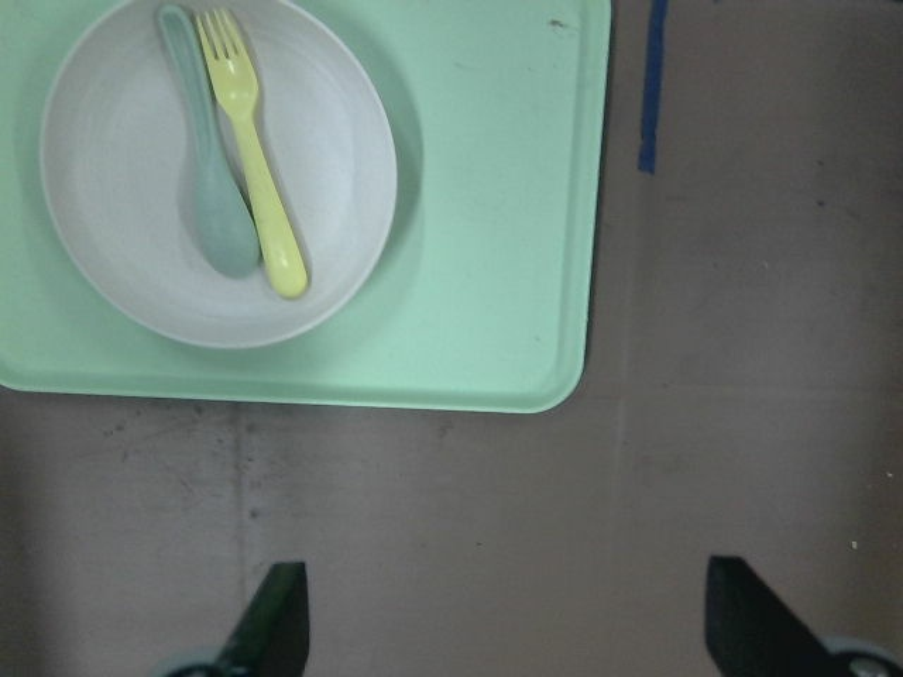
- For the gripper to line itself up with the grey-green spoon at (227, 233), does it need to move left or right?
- left
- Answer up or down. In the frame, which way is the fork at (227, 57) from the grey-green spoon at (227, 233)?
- up
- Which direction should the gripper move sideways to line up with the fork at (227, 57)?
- left
